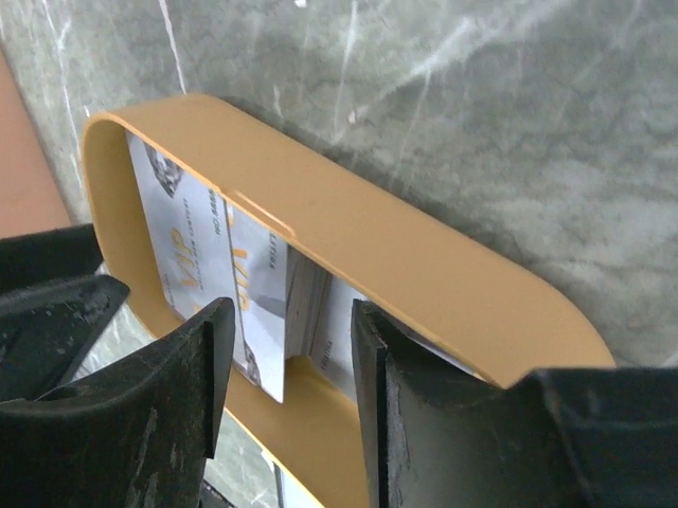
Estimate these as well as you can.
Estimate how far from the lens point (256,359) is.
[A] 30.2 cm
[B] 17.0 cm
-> [B] 17.0 cm
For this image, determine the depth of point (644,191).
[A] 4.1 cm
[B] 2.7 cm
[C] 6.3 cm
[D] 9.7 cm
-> [D] 9.7 cm
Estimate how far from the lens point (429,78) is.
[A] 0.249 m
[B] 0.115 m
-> [B] 0.115 m
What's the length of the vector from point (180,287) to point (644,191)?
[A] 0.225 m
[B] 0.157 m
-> [B] 0.157 m
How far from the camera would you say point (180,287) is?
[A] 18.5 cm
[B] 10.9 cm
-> [A] 18.5 cm
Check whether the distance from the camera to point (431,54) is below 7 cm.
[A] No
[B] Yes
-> [A] No
